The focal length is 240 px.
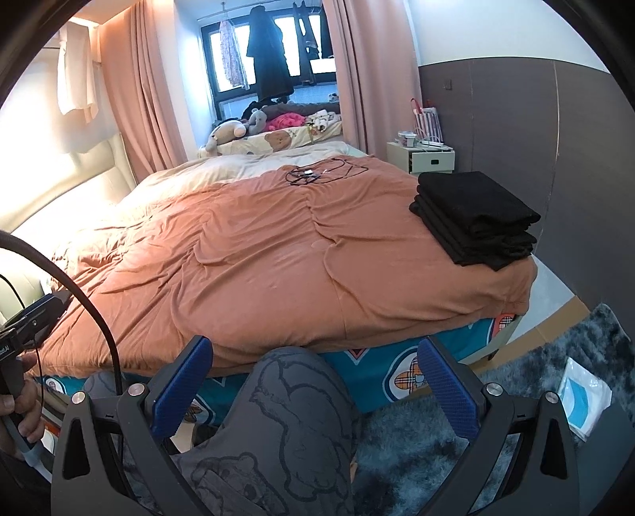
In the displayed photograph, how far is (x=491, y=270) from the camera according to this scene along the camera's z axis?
0.314 m

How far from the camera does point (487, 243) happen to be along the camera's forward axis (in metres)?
0.312

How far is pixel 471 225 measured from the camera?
317mm

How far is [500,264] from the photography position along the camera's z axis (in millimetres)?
306

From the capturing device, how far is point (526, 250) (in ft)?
0.972
